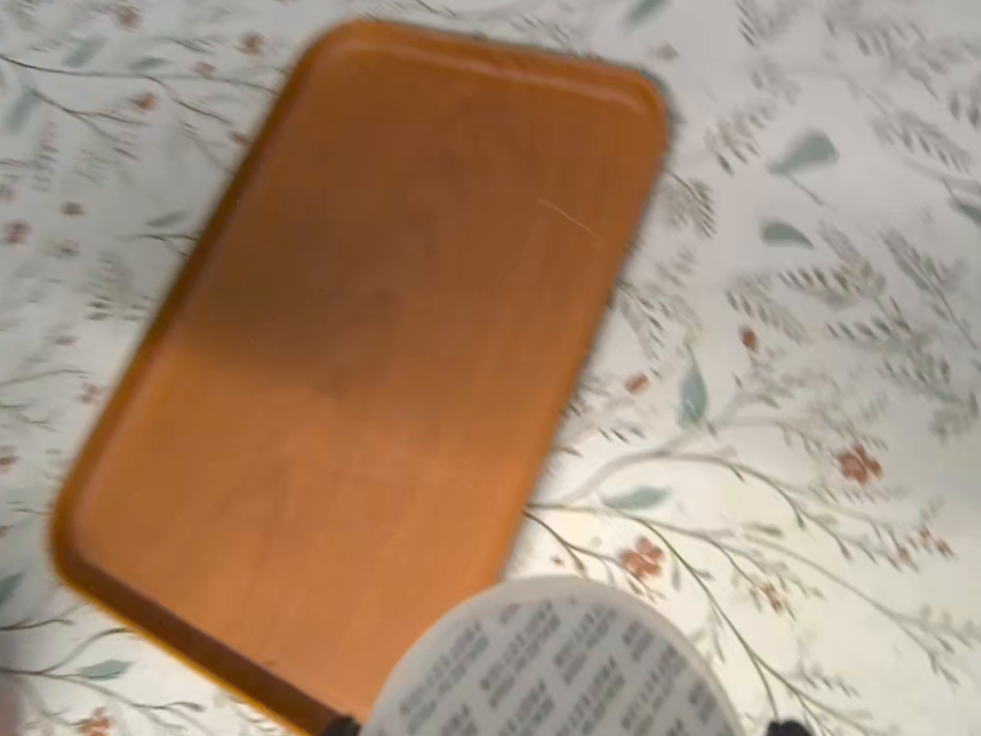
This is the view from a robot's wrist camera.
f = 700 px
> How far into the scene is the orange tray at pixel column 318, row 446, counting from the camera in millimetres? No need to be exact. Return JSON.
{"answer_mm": 317}
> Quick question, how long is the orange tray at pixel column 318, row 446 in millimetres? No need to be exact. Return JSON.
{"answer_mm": 309}
